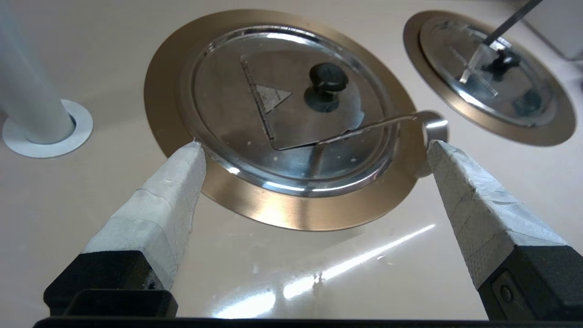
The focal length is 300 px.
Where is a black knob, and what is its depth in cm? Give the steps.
Location: (507, 60)
Edge pixels: (492, 75), (513, 52)
Span in the image = √((513 - 492)² + (75 - 52)²) = 31 px
True span ≈ 5.0 cm
Depth = focal length × true span / span in the image = 300 × 5.0 / 31 = 48.4 cm
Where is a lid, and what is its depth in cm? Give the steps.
Location: (493, 75)
Edge pixels: (407, 23), (570, 135)
Span in the image = √((570 - 407)² + (135 - 23)²) = 198 px
True span ≈ 29.1 cm
Depth = focal length × true span / span in the image = 300 × 29.1 / 198 = 44.1 cm
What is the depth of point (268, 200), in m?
0.247
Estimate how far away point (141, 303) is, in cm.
6.3
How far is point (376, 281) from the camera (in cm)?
23.6
